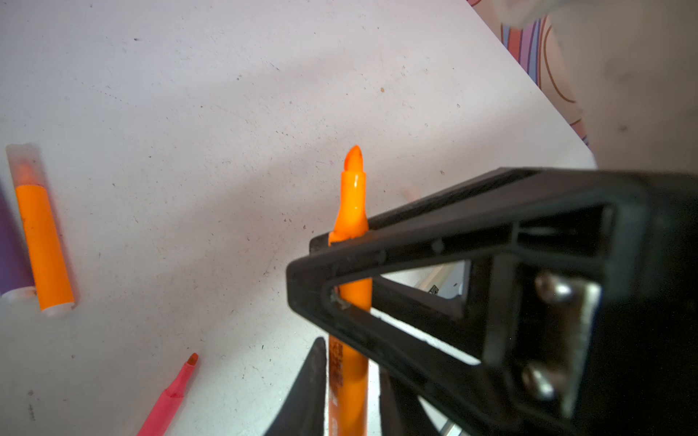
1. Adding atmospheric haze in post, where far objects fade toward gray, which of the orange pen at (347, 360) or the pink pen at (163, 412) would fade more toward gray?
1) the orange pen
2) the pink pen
2)
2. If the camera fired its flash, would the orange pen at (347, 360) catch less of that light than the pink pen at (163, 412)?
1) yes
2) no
2)
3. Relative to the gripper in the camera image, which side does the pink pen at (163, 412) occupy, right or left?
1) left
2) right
1)
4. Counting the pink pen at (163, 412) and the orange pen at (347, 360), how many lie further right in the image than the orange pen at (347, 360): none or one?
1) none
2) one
1)
